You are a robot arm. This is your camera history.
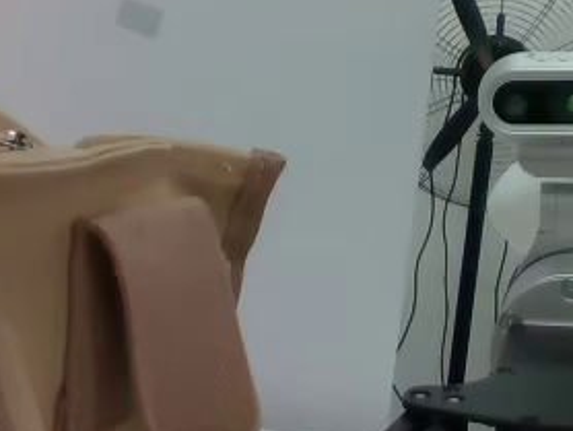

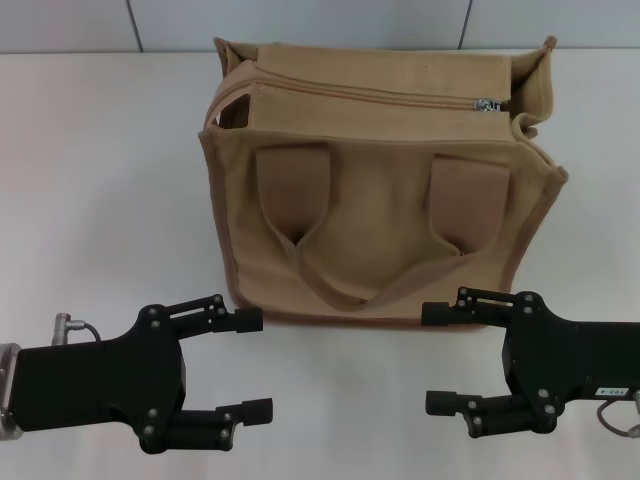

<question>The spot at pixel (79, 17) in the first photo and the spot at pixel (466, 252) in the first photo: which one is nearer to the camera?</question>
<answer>spot at pixel (79, 17) in the first photo</answer>
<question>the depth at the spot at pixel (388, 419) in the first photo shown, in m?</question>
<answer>0.866</answer>
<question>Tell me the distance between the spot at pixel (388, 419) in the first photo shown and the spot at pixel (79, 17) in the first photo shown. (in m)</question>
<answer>0.346</answer>
